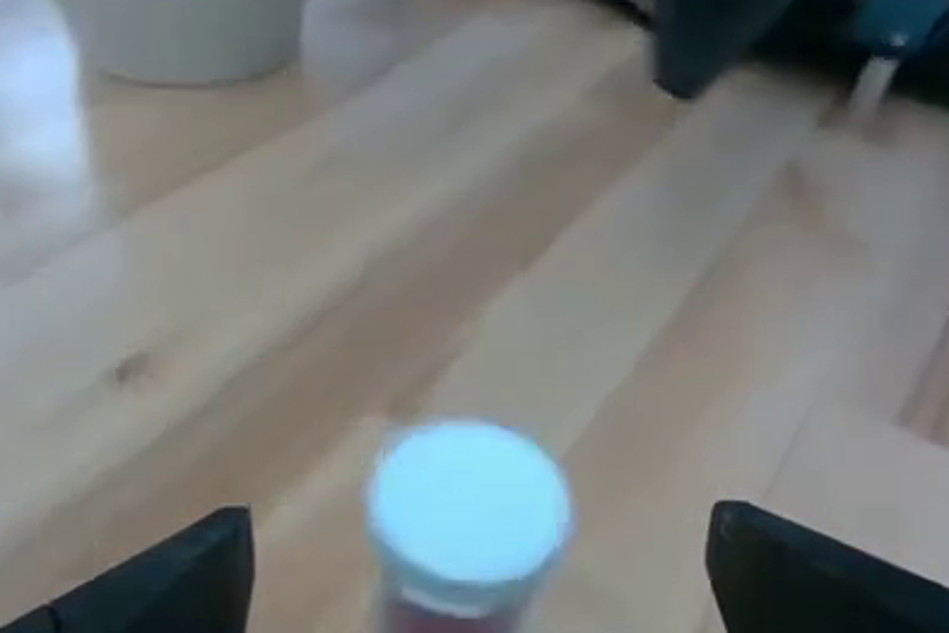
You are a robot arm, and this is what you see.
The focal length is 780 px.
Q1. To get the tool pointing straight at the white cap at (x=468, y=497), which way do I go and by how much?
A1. Left: 0.1 inches / up: 0.3 inches

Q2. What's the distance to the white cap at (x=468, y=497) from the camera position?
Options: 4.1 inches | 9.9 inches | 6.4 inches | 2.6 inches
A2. 4.1 inches

